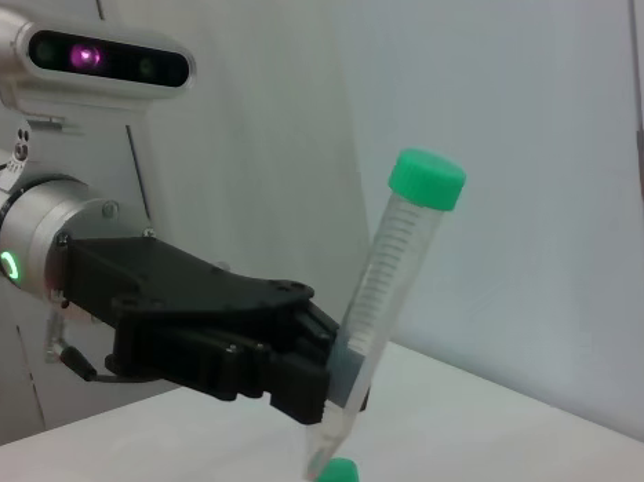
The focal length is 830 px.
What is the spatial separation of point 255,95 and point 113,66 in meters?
0.994

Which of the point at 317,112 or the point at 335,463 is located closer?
the point at 335,463

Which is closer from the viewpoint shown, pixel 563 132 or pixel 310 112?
pixel 563 132

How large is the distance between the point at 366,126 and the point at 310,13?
0.371 metres

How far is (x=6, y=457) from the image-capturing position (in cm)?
75.4

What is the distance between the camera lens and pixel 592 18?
567 millimetres

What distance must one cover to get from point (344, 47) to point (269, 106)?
0.482m

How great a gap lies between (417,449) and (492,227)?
0.644 feet

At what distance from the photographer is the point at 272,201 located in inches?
53.85

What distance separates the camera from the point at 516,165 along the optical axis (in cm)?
66.3

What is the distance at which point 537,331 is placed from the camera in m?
0.692

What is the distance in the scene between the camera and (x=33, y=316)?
1.838m

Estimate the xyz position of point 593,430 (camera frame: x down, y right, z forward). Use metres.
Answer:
(0.145, 0.207, 0.634)

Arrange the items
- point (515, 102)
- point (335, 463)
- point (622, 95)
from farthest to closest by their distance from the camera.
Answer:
point (515, 102) > point (622, 95) > point (335, 463)

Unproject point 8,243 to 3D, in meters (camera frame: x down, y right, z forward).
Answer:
(0.001, -0.135, 0.365)

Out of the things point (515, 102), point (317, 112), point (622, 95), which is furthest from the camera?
point (317, 112)

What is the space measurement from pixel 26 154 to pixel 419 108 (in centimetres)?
44.6

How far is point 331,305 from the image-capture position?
4.217 feet

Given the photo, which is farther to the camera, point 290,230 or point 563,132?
point 290,230

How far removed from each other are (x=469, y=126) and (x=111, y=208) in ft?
1.314

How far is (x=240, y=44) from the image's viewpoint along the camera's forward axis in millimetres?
1327

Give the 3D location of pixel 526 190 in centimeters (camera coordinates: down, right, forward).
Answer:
(-4.0, 16.2, 66.1)

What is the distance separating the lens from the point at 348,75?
2.745 ft
